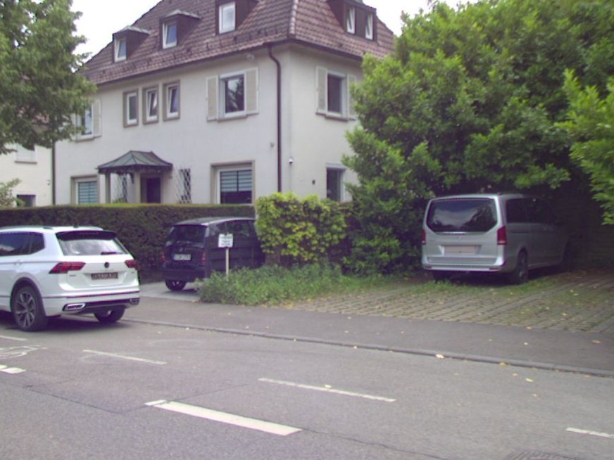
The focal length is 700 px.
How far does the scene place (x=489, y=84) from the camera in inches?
685

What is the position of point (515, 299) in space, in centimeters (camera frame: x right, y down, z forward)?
(361, 120, 1305)

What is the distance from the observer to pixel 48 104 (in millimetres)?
15445

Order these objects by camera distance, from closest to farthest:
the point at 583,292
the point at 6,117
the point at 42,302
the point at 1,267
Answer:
the point at 42,302, the point at 1,267, the point at 583,292, the point at 6,117

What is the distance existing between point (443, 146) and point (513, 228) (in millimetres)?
2917

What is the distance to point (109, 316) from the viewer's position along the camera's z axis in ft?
38.9

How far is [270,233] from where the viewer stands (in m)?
14.5

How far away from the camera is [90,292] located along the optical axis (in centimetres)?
1050

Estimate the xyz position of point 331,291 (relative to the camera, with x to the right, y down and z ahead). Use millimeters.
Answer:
(455, 1233, 14690)

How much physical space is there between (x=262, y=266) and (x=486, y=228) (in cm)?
457

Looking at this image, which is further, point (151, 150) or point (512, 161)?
point (151, 150)

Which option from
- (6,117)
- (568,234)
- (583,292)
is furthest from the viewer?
(568,234)

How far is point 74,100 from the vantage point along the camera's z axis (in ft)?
51.7

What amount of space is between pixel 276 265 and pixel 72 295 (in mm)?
5306

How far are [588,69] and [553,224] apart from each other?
3466 mm

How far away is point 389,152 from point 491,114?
9.23 feet

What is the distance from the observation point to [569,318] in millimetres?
10838

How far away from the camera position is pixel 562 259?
19057 millimetres

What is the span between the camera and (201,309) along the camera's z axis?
1270 centimetres

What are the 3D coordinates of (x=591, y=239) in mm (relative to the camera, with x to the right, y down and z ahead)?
(7099, 234, 19001)

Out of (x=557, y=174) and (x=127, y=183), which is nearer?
(x=557, y=174)

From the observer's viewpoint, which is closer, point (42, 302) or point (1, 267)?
point (42, 302)

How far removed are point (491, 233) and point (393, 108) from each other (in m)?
3.79
